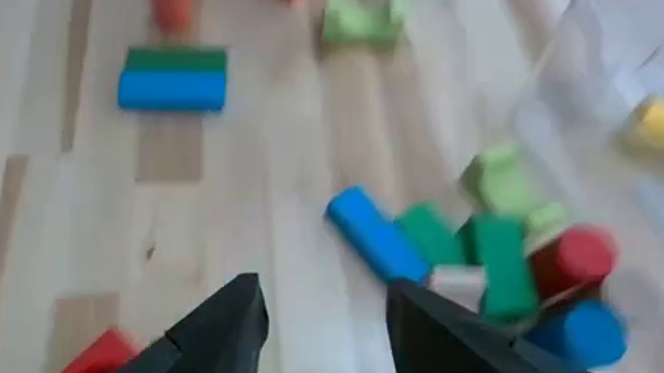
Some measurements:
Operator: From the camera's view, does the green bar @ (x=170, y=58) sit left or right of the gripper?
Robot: left
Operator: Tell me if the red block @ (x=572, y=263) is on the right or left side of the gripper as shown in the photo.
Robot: right
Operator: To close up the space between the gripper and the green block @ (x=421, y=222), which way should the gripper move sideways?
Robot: right
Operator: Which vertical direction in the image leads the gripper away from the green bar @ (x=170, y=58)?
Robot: down
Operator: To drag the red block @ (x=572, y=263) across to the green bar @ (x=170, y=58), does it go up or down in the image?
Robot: up
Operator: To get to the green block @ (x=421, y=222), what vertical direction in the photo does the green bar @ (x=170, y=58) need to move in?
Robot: down
